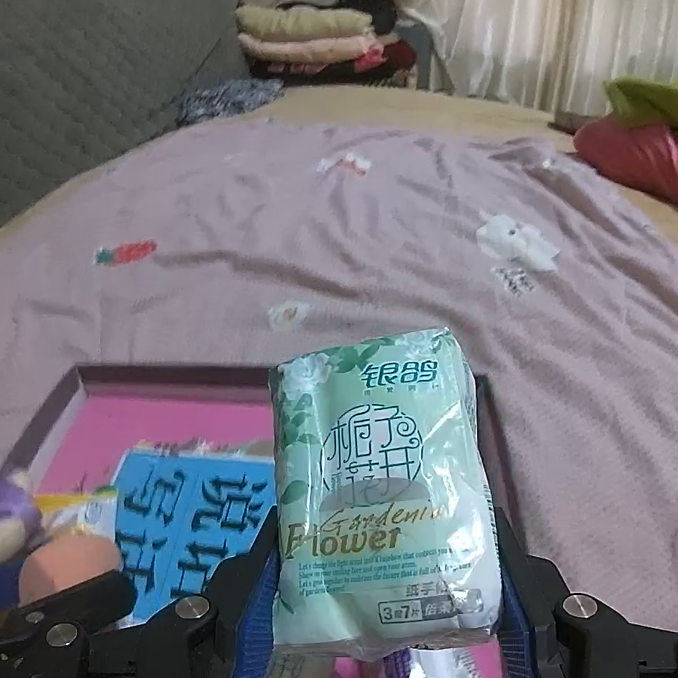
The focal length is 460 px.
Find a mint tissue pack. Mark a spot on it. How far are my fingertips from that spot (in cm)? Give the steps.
Where the fingertips would meet: pixel (394, 525), depth ≈ 12.9 cm
Mint tissue pack: pixel (384, 507), depth ≈ 9.4 cm
Ahead = object depth − fingertip depth = 9.4 − 12.9 = -3.5 cm
Right of the fingertips ≈ -0.2 cm
Down from the fingertips ≈ -1.4 cm
Distance = √(ahead² + right² + down²) = √((-3.5)² + (-0.2)² + (-1.4)²) = 3.8 cm
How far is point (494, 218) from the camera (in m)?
0.50
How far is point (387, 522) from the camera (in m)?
0.09
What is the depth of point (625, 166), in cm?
74.5
